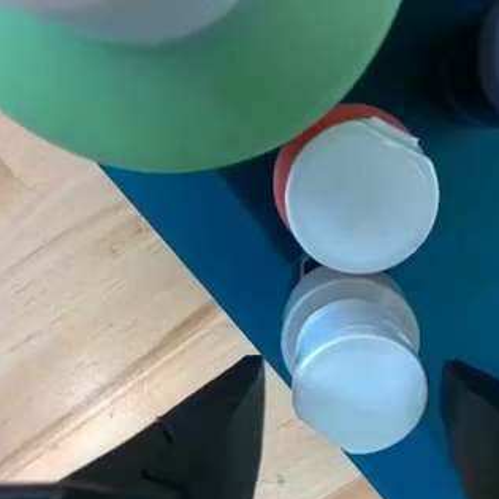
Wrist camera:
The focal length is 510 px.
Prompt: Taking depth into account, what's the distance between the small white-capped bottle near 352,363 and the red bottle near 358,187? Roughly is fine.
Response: Roughly 34 mm.

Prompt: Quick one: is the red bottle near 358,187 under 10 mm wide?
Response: No.

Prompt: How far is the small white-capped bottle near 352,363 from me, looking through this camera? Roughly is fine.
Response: Roughly 100 mm.

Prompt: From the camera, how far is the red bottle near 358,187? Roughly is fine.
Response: Roughly 89 mm.

